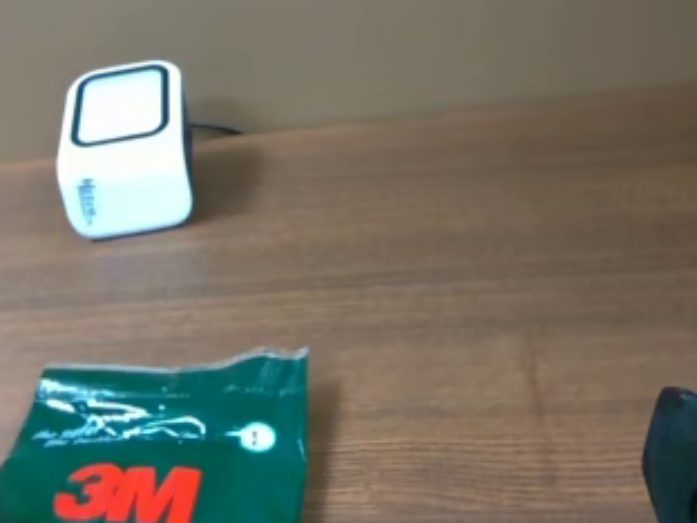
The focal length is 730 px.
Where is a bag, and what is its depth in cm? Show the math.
Position in the image: (153, 472)
Edges: (10, 455), (307, 455)
Apparent span = 307 - 10 = 297 px
Physical span ≈ 13.2 cm
Depth = focal length × physical span / apparent span = 730 × 13.2 / 297 = 32.4 cm
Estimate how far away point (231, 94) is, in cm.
63.3
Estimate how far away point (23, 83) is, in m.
0.640
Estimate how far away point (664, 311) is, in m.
0.366
